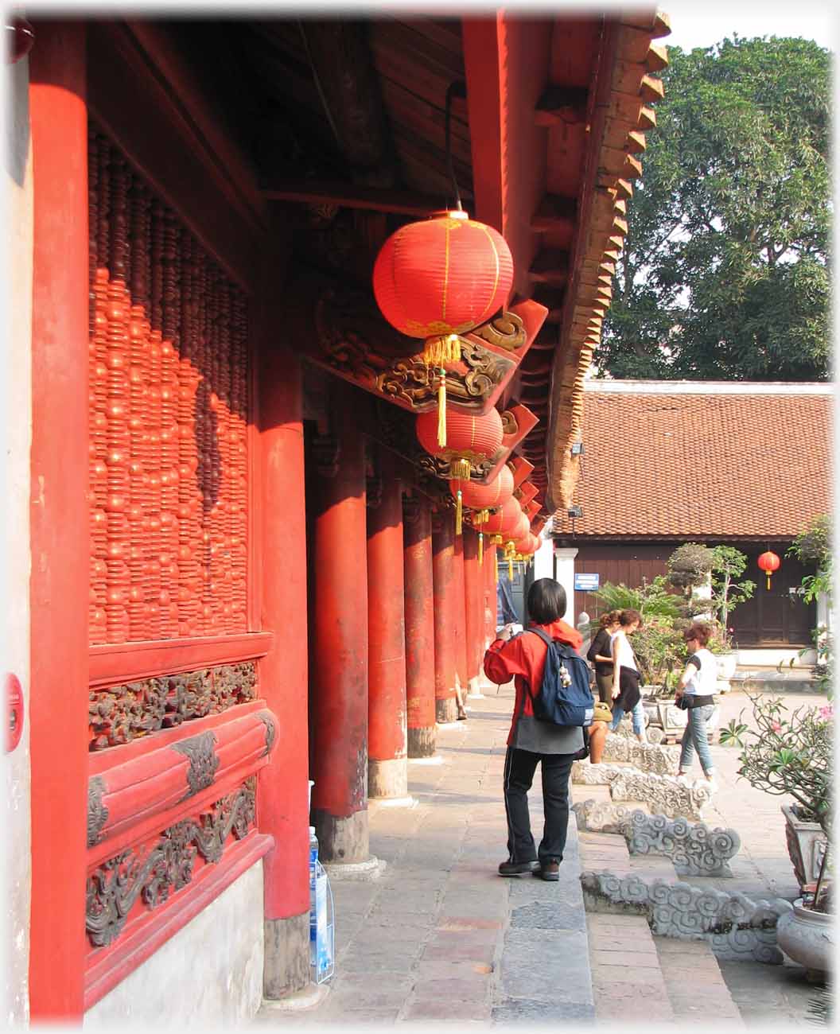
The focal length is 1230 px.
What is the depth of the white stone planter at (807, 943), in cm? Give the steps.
Opposite edges: (799, 900), (799, 967)
Real span ≈ 29.9 cm
Span in the image = 967 - 900 = 67 px
Depth = focal length × real span / span in the image = 1230 × 29.9 / 67 = 548.9 cm
